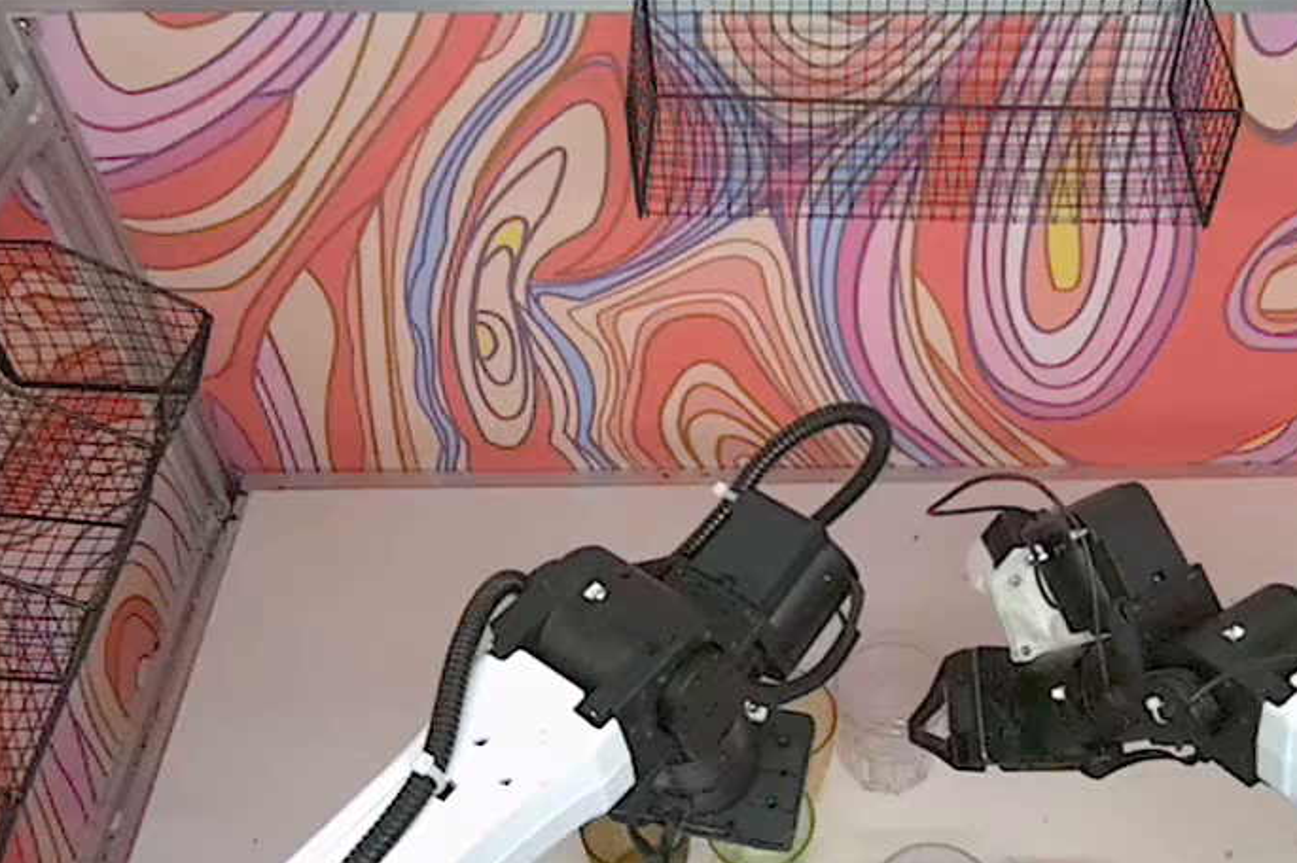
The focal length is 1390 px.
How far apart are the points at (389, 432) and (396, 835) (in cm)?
84.2
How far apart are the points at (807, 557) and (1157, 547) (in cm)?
18.1
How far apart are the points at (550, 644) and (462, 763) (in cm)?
5.6
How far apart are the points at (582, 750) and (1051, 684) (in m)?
0.317
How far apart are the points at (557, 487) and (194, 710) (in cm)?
36.2
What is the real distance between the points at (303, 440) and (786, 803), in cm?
75.7
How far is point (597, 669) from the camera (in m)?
0.506
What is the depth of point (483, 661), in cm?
51.2
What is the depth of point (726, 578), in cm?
58.7
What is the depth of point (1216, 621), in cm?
63.0
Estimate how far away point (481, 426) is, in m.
1.222
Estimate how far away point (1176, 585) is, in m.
0.667
